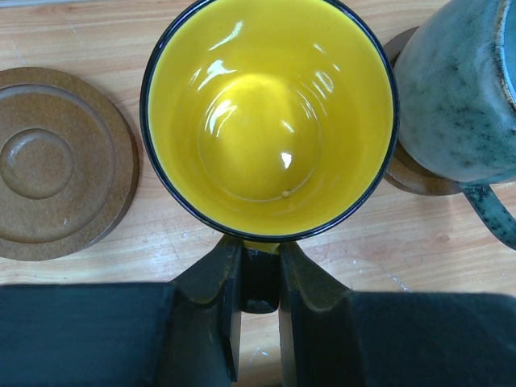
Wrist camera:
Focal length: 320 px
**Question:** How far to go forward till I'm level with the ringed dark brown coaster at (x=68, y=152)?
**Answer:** Around 2.1 inches.

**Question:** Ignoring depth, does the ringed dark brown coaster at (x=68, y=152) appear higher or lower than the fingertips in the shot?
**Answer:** Higher.

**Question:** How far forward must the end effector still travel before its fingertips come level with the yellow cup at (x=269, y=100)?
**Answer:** Around 1.5 inches.

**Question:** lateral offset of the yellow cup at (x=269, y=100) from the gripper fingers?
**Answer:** Right 0.1 inches.

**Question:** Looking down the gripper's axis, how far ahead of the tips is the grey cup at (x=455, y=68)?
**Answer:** Around 1.6 inches.

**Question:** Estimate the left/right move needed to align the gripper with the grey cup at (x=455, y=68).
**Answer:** Right 3.0 inches.

